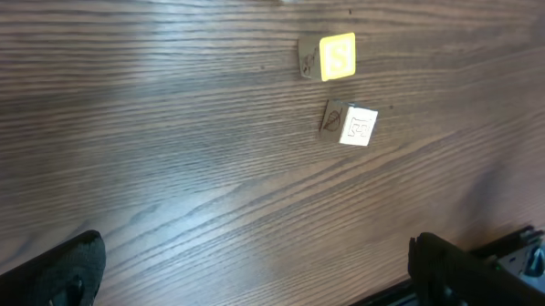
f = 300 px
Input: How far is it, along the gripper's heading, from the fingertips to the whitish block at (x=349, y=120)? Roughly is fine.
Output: approximately 15cm
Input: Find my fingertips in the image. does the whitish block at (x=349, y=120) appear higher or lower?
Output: higher
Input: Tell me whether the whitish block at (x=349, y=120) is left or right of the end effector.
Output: right
